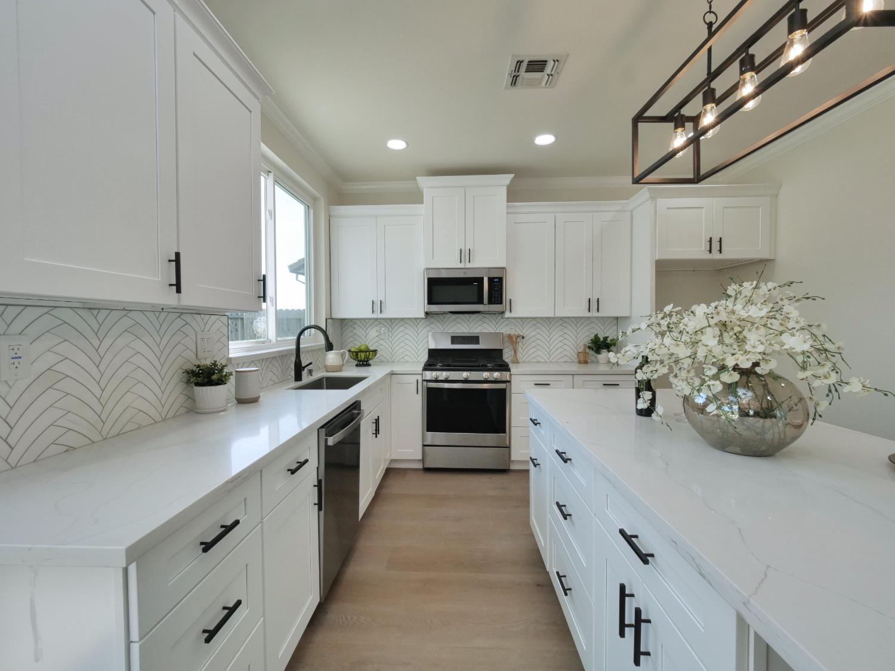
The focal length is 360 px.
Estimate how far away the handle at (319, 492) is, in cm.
150.0
